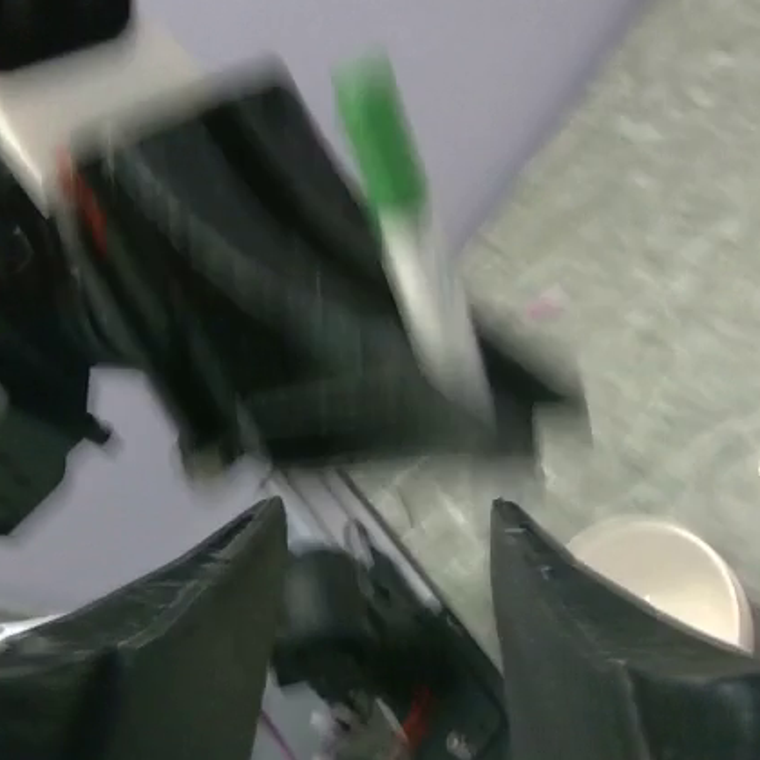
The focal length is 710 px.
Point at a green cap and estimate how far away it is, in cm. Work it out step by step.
Location: (370, 104)
Endpoints: (352, 146), (409, 128)
Span in pixels = sqrt((409 - 352)**2 + (146 - 128)**2) = 60 px
Physical span ~ 1.2 cm
Depth = focal length * physical span / span in pixels = 710 * 1.2 / 60 = 14.2 cm
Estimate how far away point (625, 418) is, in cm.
50.1
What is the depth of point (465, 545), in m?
0.56
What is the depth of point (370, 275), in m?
0.18
